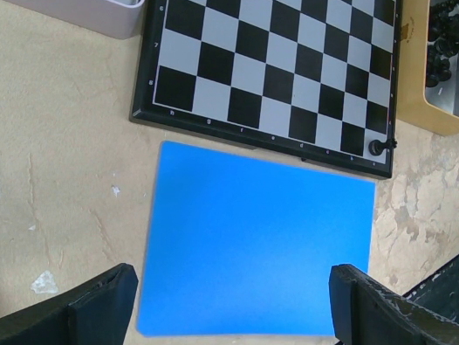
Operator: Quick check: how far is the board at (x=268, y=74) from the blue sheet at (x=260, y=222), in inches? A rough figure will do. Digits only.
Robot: 5
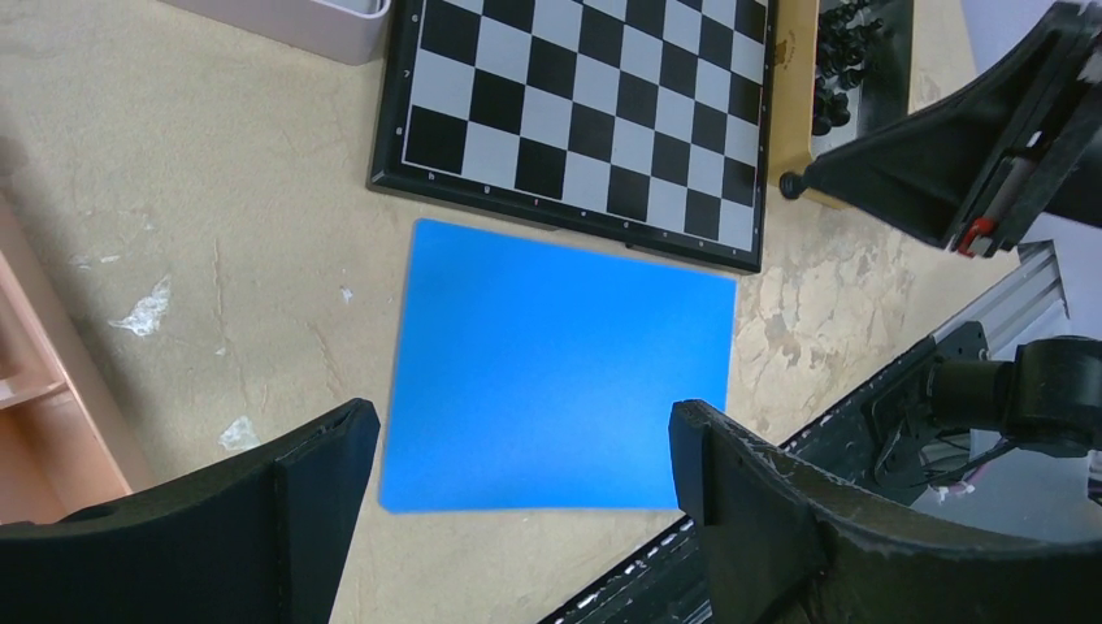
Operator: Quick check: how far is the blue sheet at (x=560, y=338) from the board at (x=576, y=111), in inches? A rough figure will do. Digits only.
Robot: 5
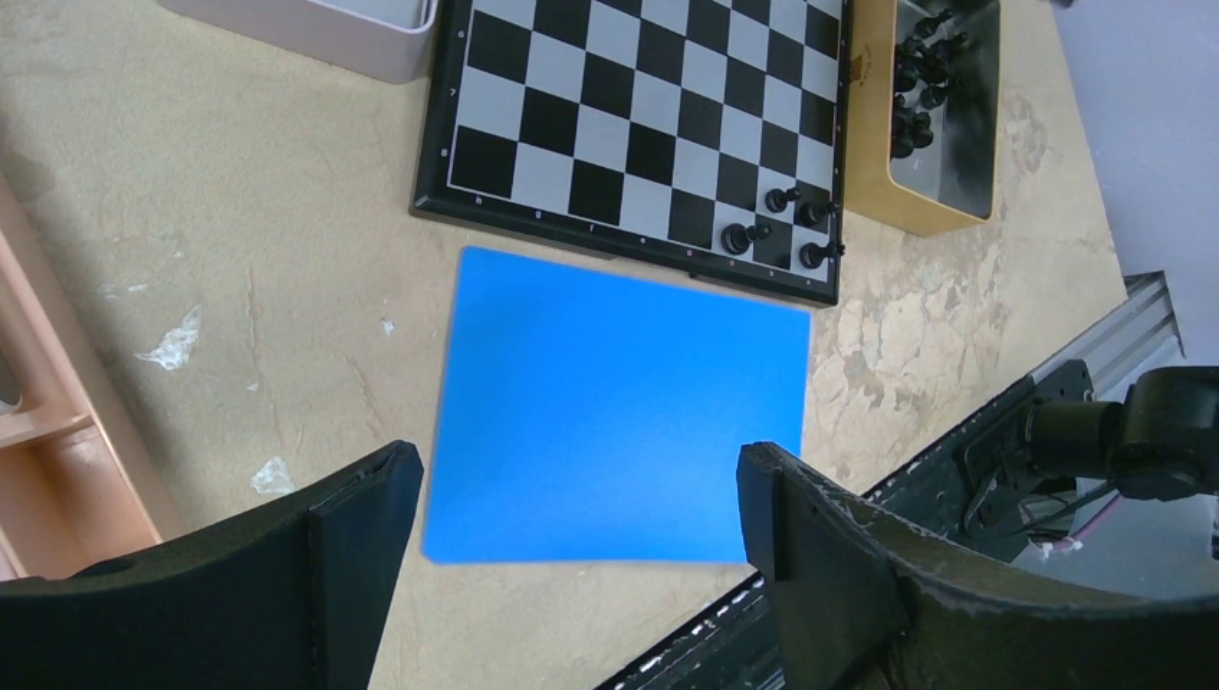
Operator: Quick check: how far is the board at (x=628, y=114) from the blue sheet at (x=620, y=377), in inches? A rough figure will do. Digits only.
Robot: 6
